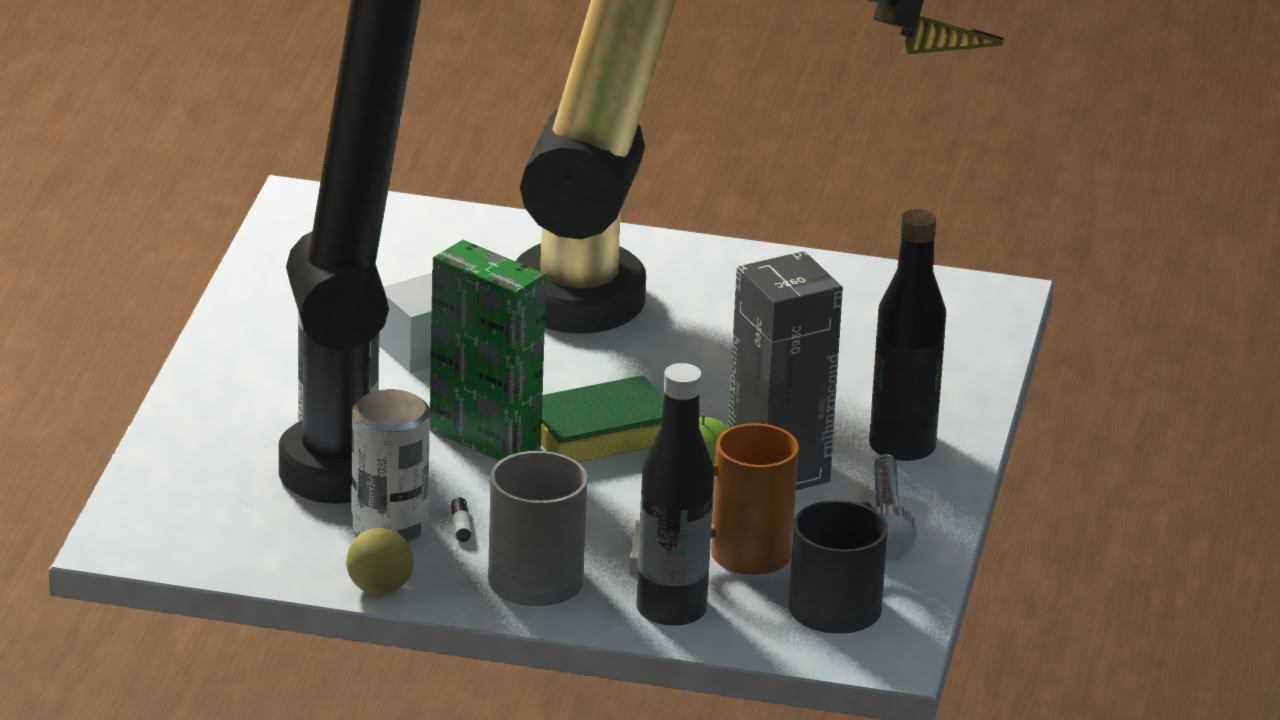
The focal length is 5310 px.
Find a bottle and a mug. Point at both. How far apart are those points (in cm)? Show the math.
Bottle: pixel (909, 348), depth ≈ 464.6 cm
Mug: pixel (838, 566), depth ≈ 443.3 cm
Offset across the image ≈ 19.5 cm
Depth offset = 464.6 - 443.3 = 21.3 cm
Straight-line distance = sqrt(offset across the image^2 + depth offset^2) = sqrt(19.5^2 + 21.3^2) = 28.9 cm
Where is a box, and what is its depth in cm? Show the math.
Location: (788, 355)
Edges: (731, 366), (836, 372)
Size in pixels = sqrt((836 - 731)^2 + (372 - 366)^2) = 105 px
Real size ≈ 9.3 cm
Depth = focal length * real size / size in pixels = 5310 * 9.3 / 105 = 470.3 cm
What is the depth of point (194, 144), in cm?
649.6
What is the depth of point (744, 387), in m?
4.628
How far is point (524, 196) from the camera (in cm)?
481.9
